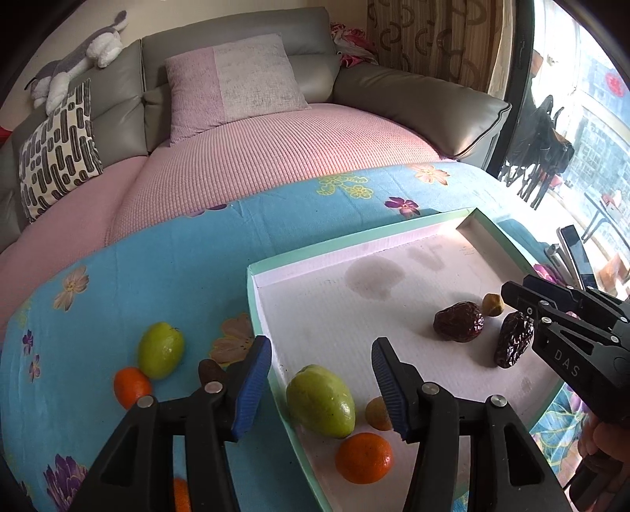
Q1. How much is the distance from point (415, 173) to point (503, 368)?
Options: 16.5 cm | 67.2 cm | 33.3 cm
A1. 33.3 cm

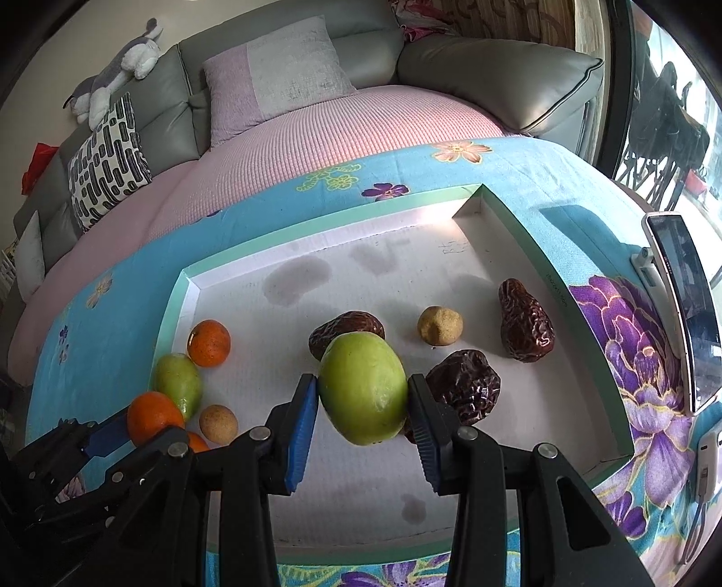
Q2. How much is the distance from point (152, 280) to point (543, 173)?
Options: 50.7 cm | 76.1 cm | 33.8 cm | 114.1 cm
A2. 50.7 cm

